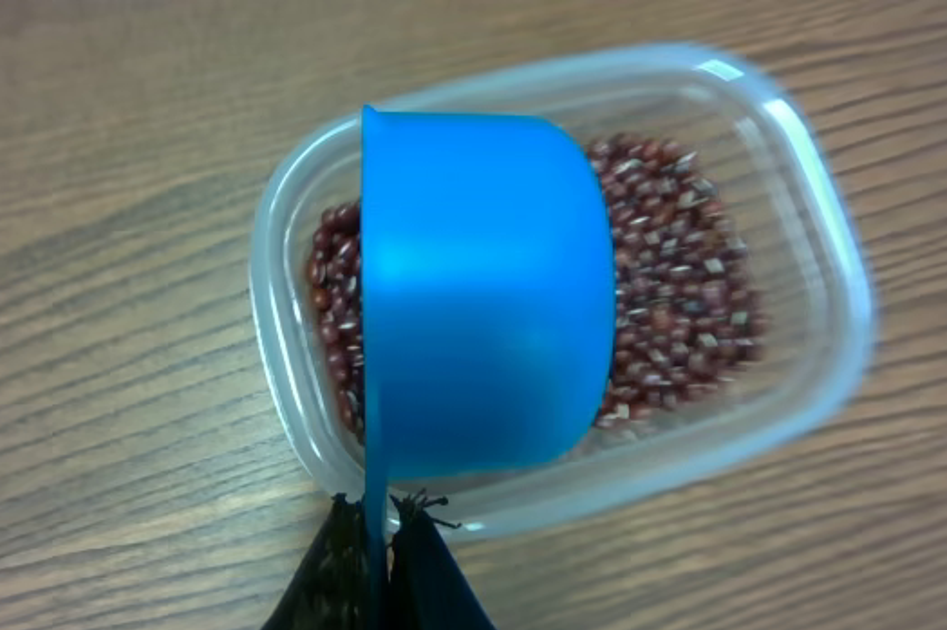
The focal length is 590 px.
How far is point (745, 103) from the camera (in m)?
0.167
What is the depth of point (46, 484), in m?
0.206
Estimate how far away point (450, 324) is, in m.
0.100
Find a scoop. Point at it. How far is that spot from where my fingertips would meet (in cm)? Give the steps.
Where the fingertips would meet: pixel (393, 537), depth ≈ 9.5 cm
Scoop: pixel (488, 291), depth ≈ 10.0 cm
Forward = object depth − fingertip depth = 10.0 − 9.5 = 0.5 cm
Right of the fingertips ≈ 1.6 cm
Down from the fingertips ≈ -4.0 cm
Distance = √(forward² + right² + down²) = √(0.5² + 1.6² + (-4.0)²) = 4.3 cm
